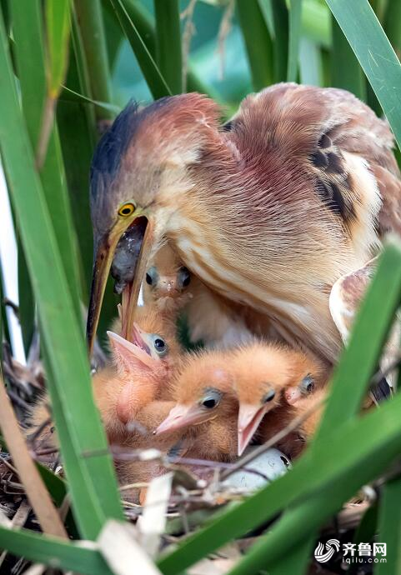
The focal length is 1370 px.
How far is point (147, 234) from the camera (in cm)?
52.5
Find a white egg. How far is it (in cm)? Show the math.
Location: (263, 469)
Endpoints: (224, 484), (287, 457)
Apparent size = sqrt((287 - 224)**2 + (484 - 457)**2) = 69 px
Actual size ~ 2.4 cm
Depth = focal length * actual size / apparent size = 1370 * 2.4 / 69 = 47.7 cm
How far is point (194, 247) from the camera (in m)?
0.55
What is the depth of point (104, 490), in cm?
38.0
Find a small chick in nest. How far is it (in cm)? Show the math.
Location: (129, 377)
Endpoints: (47, 446), (174, 326)
Apparent size = sqrt((174 - 47)**2 + (446 - 326)**2) = 175 px
Actual size ~ 6.9 cm
Depth = focal length * actual size / apparent size = 1370 * 6.9 / 175 = 54.0 cm
